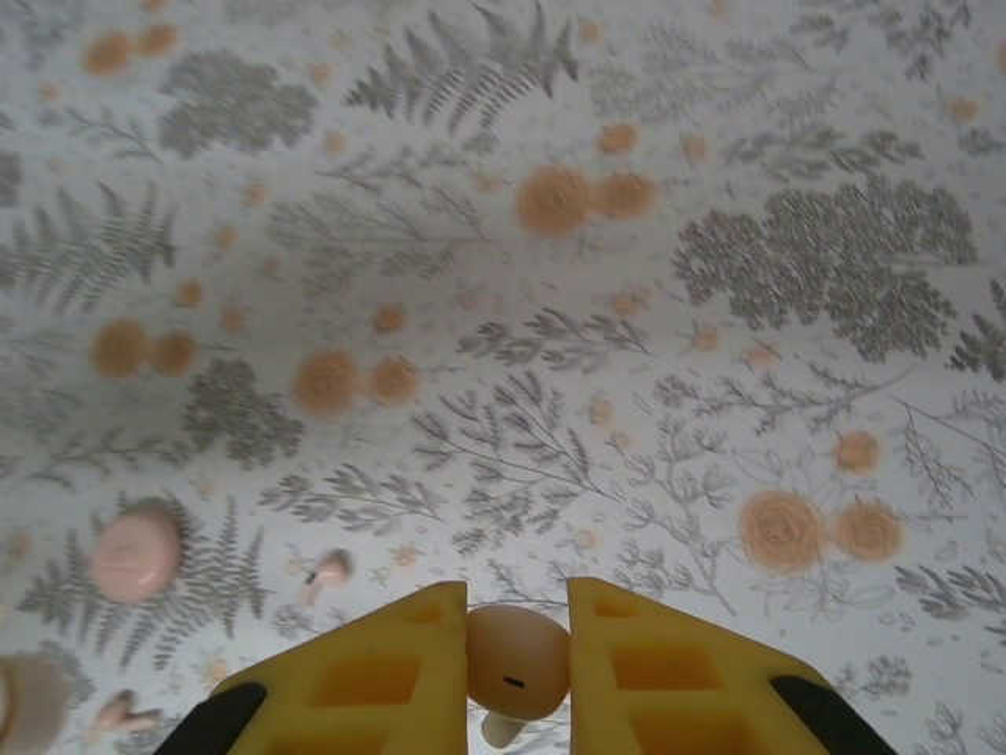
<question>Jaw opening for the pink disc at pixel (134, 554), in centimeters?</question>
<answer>5</answer>
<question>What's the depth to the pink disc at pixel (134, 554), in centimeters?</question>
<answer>33</answer>
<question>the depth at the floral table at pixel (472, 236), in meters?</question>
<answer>0.37</answer>
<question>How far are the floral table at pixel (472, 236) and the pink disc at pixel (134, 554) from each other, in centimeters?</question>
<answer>26</answer>
